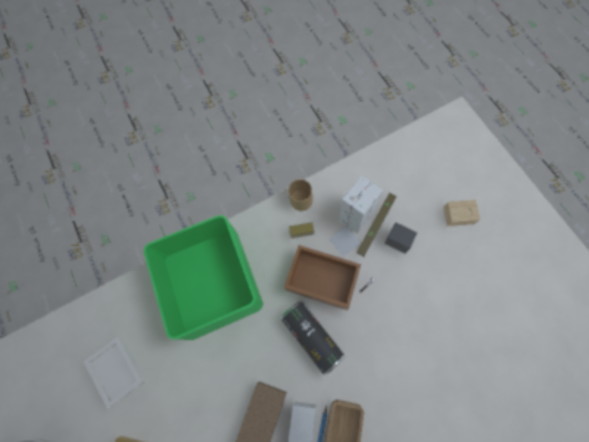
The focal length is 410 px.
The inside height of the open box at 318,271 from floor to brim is 48 mm.
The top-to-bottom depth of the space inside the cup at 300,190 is 57 mm.
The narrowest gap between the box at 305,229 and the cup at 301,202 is 36 mm.
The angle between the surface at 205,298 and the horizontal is 0 degrees.
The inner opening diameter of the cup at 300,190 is 48 mm.
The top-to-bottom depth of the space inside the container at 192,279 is 100 mm.
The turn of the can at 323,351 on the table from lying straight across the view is 51 degrees.
